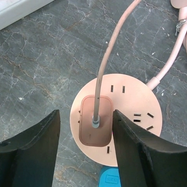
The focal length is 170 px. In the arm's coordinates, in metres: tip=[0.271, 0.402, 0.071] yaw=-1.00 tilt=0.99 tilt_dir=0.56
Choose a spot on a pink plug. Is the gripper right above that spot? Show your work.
Pink plug: at (96, 126)
Spot straight below the gripper: (85, 112)
Gap right in the image ≈ 0.009 m
Gap up in the image ≈ -0.010 m
Image right, in the arm's axes = (cos(yaw), sin(yaw)) = (cos(-1.00), sin(-1.00)) = (0.540, -0.841)
Image up, in the arm's axes = (-sin(yaw), cos(yaw)) = (0.841, 0.540)
Move = gap right × image right + gap up × image up = 0.009 × (0.540, -0.841) + (-0.010) × (0.841, 0.540) = (-0.004, -0.013) m
Target = tip + move = (0.271, 0.402) + (-0.004, -0.013) = (0.267, 0.389) m
Distance to move = √((-0.004)² + (-0.013)²) = 0.014 m
Lined up (within 0.02 m)? 0.014 < 0.02, so yes
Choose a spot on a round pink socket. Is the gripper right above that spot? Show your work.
Round pink socket: at (138, 98)
Spot straight below the gripper: (85, 112)
Gap right in the image ≈ 0.057 m
Gap up in the image ≈ 0.017 m
Image right, in the arm's axes = (cos(yaw), sin(yaw)) = (cos(-1.00), sin(-1.00)) = (0.540, -0.841)
Image up, in the arm's axes = (-sin(yaw), cos(yaw)) = (0.841, 0.540)
Move = gap right × image right + gap up × image up = 0.057 × (0.540, -0.841) + 0.017 × (0.841, 0.540) = (0.045, -0.039) m
Target = tip + move = (0.271, 0.402) + (0.045, -0.039) = (0.316, 0.363) m
Distance to move = √(0.045² + (-0.039)²) = 0.060 m
Lined up (within 0.02 m)? 0.060 ≥ 0.02, so no
